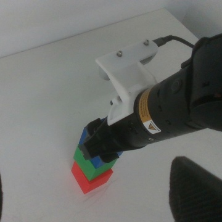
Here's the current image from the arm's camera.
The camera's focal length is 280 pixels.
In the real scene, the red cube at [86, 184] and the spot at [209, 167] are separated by 27.2 centimetres, point to point.
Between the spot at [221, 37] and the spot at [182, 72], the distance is 3.9 centimetres.
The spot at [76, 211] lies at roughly 48.7 centimetres from the camera.
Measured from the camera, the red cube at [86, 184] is 48.0 centimetres away.
